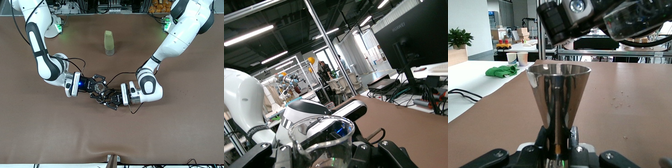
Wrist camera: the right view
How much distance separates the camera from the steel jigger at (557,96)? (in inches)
Estimated at 4.4 inches.
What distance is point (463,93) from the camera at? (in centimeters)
Roughly 74.1 centimeters from the viewpoint.
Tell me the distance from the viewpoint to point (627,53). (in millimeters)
The camera is 1740 millimeters from point (627,53).
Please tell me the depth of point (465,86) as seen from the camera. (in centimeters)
The depth is 81.7 centimeters.
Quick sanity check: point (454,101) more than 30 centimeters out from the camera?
Yes
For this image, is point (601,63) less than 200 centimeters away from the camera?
Yes
